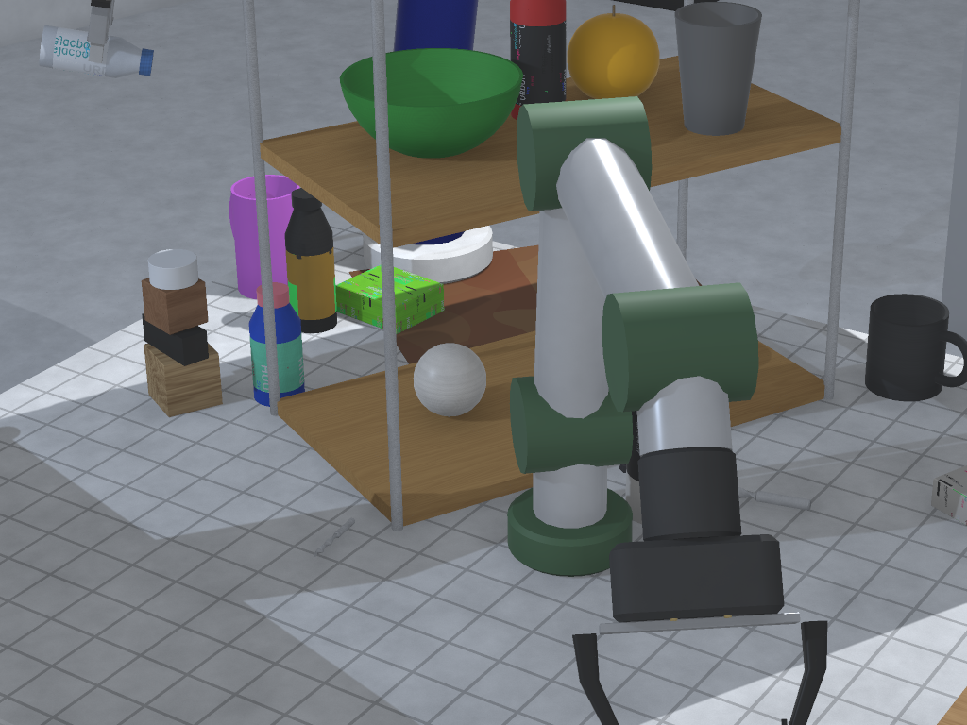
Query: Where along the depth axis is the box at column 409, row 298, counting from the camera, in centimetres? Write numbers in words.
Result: Two hundred nine centimetres.
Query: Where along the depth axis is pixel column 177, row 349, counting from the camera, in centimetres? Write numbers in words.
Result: One hundred ninety-two centimetres.
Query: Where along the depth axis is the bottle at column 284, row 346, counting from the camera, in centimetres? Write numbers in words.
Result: One hundred ninety-three centimetres.
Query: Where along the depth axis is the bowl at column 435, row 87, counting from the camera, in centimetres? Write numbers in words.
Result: One hundred eighty-six centimetres.
